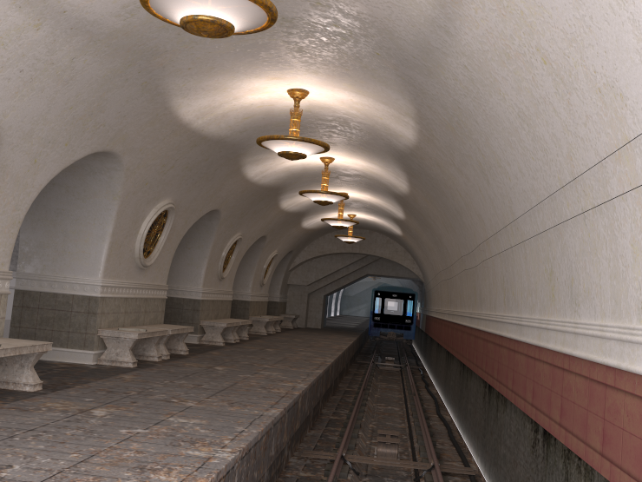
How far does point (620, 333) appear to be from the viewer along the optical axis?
4.55 metres

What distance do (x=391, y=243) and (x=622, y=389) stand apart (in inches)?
981

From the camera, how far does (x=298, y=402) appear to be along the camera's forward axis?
986cm

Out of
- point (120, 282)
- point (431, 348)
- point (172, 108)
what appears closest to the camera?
point (172, 108)

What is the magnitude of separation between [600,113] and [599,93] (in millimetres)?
141

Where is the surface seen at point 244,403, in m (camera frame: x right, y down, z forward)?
(-0.85, 1.80, 8.57)

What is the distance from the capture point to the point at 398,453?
12356 millimetres

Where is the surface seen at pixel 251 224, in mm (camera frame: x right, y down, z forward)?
(-1746, -414, 19245)

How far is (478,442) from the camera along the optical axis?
1171 centimetres

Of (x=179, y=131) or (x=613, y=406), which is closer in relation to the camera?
(x=613, y=406)

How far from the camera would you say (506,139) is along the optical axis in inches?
267

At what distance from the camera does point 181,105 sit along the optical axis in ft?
33.0

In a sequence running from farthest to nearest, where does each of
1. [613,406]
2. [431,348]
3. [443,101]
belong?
[431,348] > [443,101] > [613,406]

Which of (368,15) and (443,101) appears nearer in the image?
(368,15)

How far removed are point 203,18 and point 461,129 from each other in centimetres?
363

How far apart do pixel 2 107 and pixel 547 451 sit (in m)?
5.89

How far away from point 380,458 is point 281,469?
172cm

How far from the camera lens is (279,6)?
7.45 meters

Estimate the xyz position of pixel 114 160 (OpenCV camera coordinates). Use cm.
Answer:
(-274, -107, 1023)

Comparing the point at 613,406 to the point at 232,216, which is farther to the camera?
the point at 232,216

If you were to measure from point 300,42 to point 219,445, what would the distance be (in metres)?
4.50

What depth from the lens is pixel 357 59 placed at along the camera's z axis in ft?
27.8

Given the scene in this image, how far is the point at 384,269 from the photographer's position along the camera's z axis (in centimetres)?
3179
